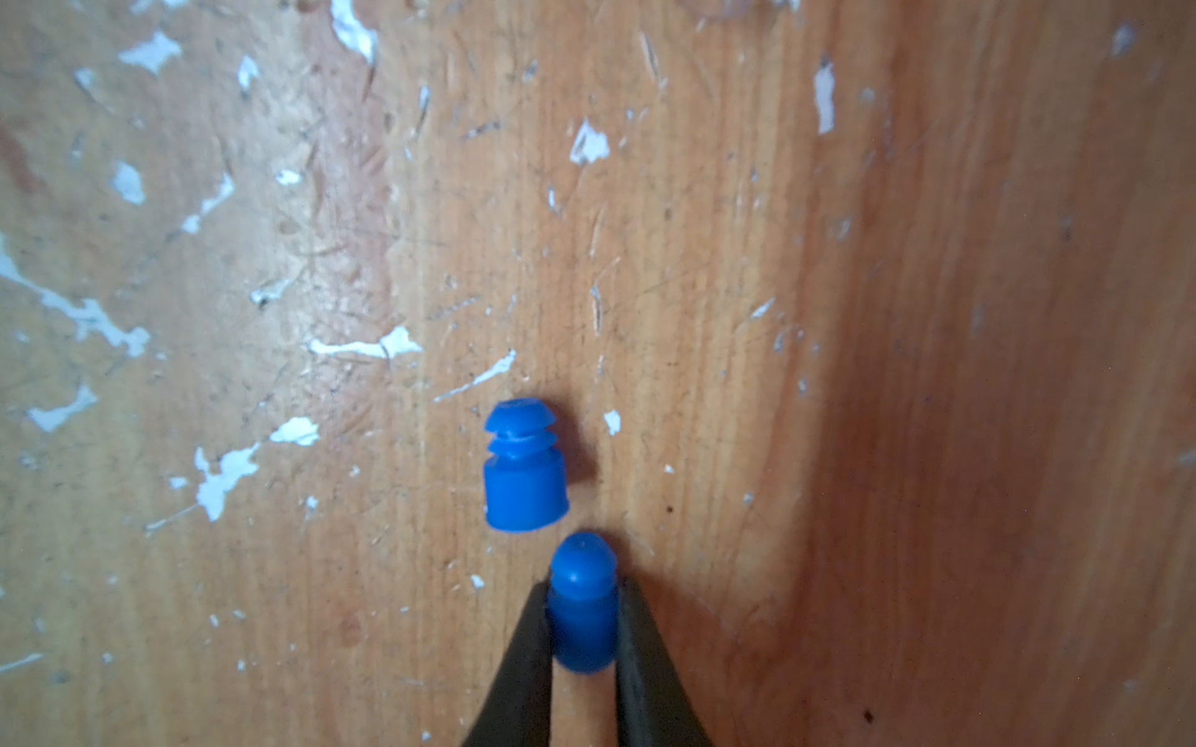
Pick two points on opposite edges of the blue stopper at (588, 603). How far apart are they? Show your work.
True size ≈ 1.5 cm
Edge pixels: (547, 603), (618, 603)
Size in pixels = 618 - 547 = 71 px
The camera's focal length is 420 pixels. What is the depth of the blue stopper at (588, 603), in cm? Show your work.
Distance = focal length · true size / size in pixels = 420 · 1.5 / 71 = 8.9 cm
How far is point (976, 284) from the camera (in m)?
0.09
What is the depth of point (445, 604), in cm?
10.0
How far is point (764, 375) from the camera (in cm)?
8.9
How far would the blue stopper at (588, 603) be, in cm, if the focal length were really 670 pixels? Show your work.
Distance = focal length · true size / size in pixels = 670 · 1.5 / 71 = 14.2 cm
